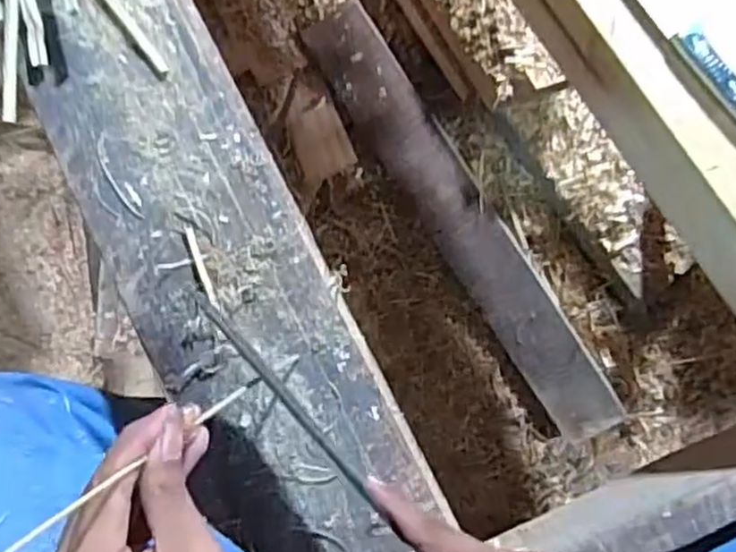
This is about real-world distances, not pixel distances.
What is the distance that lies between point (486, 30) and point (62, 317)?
2.292 feet

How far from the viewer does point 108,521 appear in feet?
0.950

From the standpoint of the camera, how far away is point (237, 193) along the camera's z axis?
0.504 metres

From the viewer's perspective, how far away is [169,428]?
31.7cm

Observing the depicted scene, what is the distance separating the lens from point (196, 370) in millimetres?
479

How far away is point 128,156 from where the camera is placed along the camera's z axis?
0.510 m

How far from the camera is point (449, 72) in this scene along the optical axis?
840mm

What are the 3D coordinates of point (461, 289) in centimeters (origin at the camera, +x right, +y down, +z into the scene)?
(12.0, 1.7, 91.6)

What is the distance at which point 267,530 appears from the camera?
0.470 meters

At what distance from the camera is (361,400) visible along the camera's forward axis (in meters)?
0.481

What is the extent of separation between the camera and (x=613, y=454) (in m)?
0.958

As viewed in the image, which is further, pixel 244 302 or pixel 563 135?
pixel 563 135

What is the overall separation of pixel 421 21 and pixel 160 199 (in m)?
0.463

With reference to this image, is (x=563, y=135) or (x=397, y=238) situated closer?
(x=563, y=135)

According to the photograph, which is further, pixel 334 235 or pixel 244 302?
pixel 334 235

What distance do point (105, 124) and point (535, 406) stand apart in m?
0.632

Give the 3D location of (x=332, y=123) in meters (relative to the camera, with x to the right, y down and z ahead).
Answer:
(-0.046, -0.196, 0.913)

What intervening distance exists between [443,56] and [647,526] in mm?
547

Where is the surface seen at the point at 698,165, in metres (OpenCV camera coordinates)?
(0.222, -0.074, 0.478)

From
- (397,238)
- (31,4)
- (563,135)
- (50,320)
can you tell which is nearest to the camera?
(31,4)

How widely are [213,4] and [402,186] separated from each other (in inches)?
13.53

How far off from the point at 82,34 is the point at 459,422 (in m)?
0.627

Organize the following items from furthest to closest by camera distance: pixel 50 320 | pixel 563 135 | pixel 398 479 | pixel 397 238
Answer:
1. pixel 50 320
2. pixel 397 238
3. pixel 563 135
4. pixel 398 479
